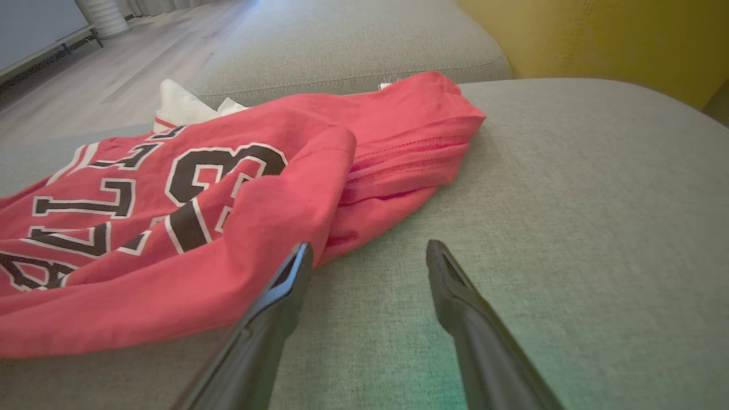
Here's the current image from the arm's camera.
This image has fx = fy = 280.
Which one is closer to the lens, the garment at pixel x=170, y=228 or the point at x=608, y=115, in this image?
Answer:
the garment at pixel x=170, y=228
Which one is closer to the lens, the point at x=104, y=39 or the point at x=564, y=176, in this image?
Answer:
the point at x=564, y=176
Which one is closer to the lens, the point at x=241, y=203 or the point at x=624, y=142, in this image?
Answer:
the point at x=241, y=203
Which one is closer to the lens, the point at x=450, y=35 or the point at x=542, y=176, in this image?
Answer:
the point at x=542, y=176
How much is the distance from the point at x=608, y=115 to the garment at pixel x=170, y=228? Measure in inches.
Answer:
13.3 inches
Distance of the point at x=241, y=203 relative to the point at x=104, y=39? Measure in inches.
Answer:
136.8 inches
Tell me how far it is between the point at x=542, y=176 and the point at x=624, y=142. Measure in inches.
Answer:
3.5 inches
